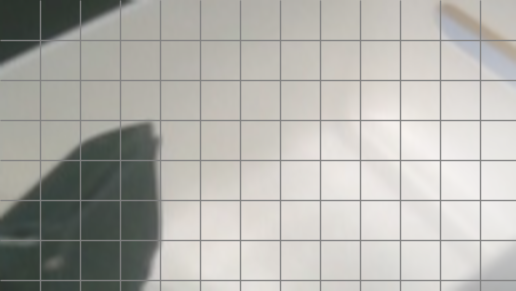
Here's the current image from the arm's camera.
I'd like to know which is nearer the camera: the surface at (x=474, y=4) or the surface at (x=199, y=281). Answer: the surface at (x=474, y=4)
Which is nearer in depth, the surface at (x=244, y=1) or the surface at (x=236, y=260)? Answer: the surface at (x=244, y=1)
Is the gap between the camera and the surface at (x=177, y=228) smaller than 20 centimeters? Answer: nope
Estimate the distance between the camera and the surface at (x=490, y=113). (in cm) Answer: 30.0 centimeters
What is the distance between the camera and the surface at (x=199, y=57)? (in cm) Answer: 30.1 centimeters
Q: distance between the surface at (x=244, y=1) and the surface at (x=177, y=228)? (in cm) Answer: 14.4 centimeters
